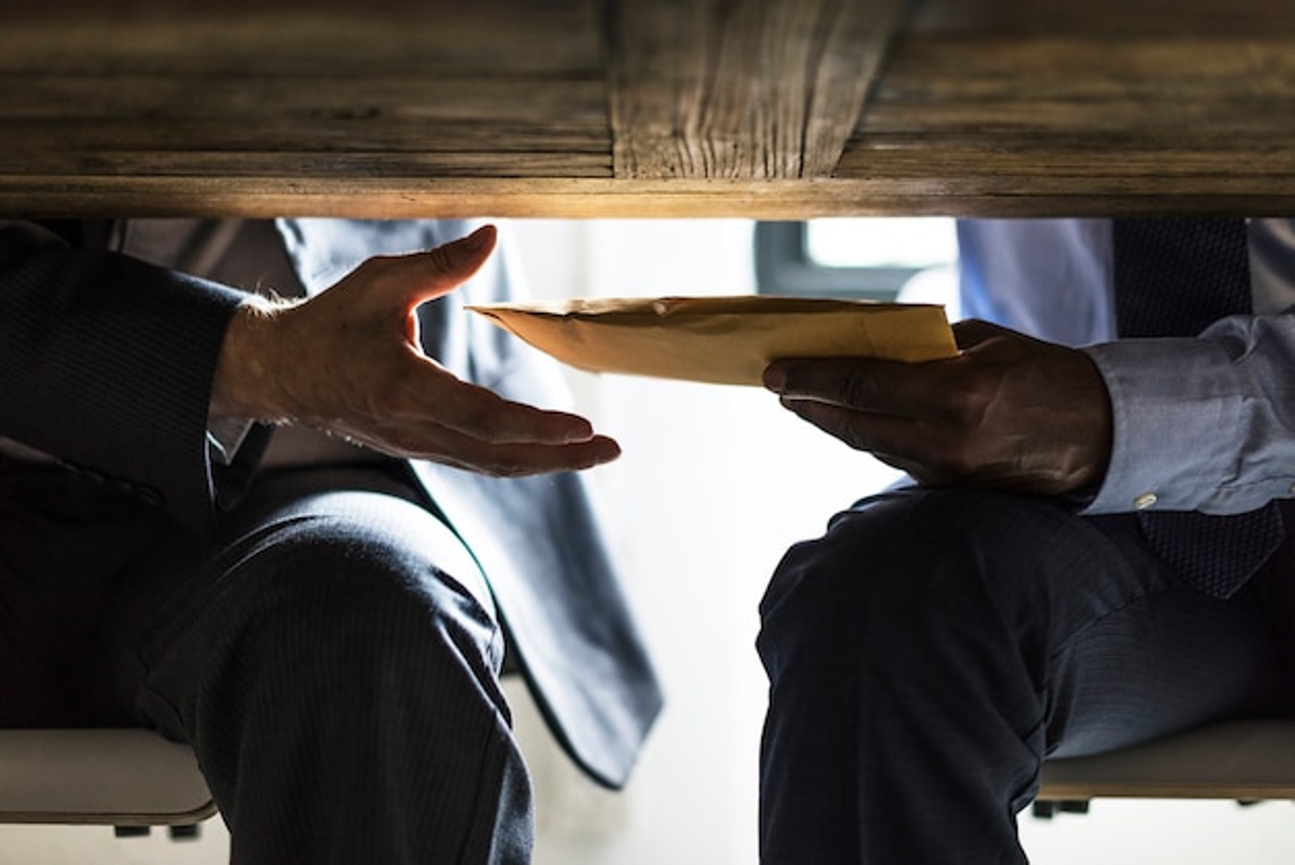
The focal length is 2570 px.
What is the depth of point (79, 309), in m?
1.370
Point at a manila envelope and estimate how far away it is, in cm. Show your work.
Position in the image: (720, 332)
Edges: (468, 307), (952, 336)
Apparent span = sqrt((952 - 468)^2 + (336 - 307)^2) = 485 px
True span: about 23.0 cm
Distance = focal length * true span / apparent span = 2570 * 23.0 / 485 = 121.9 cm
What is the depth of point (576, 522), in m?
1.690
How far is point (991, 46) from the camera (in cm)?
103.1
